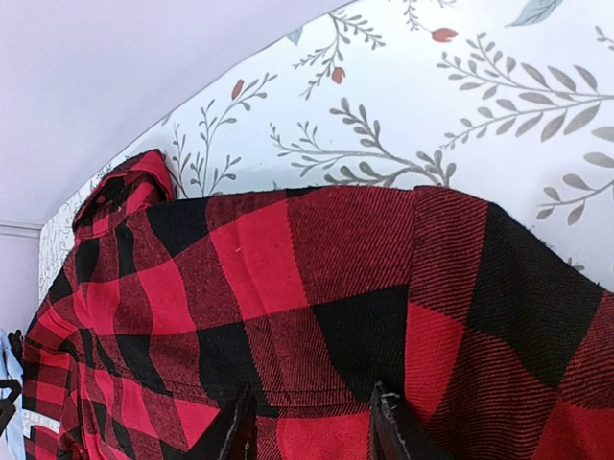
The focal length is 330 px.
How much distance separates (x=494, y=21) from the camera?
0.084 meters

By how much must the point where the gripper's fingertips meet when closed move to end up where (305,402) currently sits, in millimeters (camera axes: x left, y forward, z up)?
(3, 14, -10)

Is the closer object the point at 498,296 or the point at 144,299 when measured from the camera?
the point at 498,296

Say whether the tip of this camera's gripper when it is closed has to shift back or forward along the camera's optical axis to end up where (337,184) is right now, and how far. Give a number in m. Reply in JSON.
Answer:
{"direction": "forward", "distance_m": 0.022}

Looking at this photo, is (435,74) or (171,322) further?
(171,322)

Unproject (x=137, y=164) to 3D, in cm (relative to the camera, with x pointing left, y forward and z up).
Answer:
(10.8, 18.5, 4.1)

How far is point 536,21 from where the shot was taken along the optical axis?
7.5 cm

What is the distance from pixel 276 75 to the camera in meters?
0.140

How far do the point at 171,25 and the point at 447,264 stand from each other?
0.557 ft

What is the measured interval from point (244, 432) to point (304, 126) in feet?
0.365

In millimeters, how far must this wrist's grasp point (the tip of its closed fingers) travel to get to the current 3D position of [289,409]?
26

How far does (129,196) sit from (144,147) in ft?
0.162

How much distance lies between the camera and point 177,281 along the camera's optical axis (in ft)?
0.486

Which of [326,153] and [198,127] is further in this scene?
[198,127]

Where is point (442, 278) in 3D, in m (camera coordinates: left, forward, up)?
(-0.036, 0.082, -0.013)

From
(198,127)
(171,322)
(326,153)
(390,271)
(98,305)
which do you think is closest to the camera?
(390,271)

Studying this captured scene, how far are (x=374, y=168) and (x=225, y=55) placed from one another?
0.123 meters

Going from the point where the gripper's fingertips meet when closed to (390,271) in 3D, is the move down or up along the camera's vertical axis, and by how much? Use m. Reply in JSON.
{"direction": "up", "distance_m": 0.040}

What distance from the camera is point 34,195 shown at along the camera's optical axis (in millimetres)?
362

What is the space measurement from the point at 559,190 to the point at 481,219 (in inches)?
1.00

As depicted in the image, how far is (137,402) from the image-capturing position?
17.9 centimetres

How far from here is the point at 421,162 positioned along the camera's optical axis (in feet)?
0.320

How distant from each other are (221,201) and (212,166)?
0.037 m

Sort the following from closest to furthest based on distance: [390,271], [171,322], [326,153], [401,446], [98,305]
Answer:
[401,446]
[390,271]
[326,153]
[171,322]
[98,305]

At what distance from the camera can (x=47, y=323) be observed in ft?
0.872

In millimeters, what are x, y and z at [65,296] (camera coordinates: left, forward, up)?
(237, 254, -67)

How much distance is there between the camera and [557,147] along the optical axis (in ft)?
0.237
